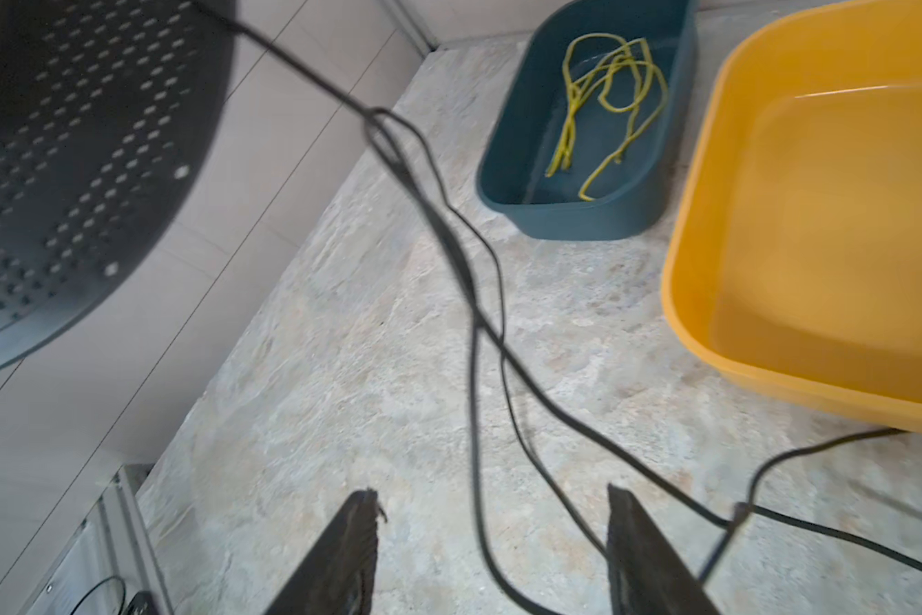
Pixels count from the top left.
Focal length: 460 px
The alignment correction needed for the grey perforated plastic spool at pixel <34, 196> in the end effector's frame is 0.11 meters to the left and 0.05 meters up.
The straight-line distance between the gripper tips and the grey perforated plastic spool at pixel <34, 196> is 0.13 meters.
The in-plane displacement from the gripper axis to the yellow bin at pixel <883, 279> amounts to 0.23 meters to the right and 0.05 meters down.
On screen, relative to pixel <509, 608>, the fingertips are higher.
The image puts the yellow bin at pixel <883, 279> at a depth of 0.27 meters.
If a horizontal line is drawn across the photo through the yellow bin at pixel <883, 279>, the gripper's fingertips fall below it.
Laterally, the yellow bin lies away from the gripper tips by 0.23 meters to the right.
